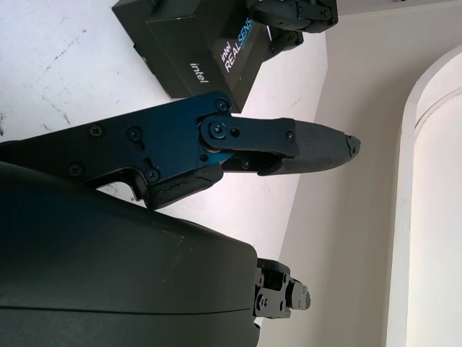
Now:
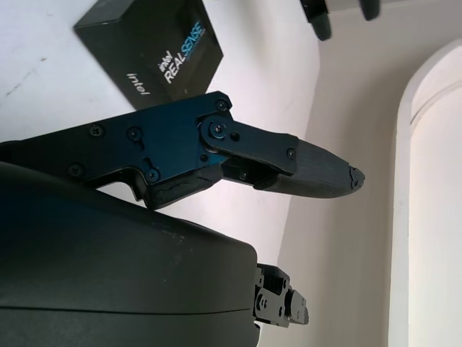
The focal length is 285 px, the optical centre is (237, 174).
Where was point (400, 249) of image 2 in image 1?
[401, 244]
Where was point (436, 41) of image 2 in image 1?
[444, 46]
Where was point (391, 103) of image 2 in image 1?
[397, 105]
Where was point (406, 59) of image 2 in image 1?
[414, 63]
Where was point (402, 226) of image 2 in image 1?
[403, 223]
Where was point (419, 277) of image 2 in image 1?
[419, 275]
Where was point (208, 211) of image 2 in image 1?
[218, 193]
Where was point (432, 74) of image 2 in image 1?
[438, 77]
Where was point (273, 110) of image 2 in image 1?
[281, 105]
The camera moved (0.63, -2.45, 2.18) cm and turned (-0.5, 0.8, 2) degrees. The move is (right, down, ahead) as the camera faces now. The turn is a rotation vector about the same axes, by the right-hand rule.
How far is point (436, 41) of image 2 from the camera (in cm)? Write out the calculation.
Match in image 1: (444, 46)
Lens distortion: small
Corrected for the turn = (444, 46) rotated by (0.5, -0.8, -2) degrees = (434, 37)
Shift in y = 37 - 41 = -4 px, too small to triangulate
Depth by eye ≈ 100.6 cm
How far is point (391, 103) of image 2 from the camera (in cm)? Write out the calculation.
Match in image 1: (397, 105)
Lens distortion: small
Corrected for the turn = (397, 105) rotated by (0.5, -0.8, -2) degrees = (390, 97)
Shift in y = 97 - 103 = -6 px, too small to triangulate
Depth by eye ≈ 96.5 cm
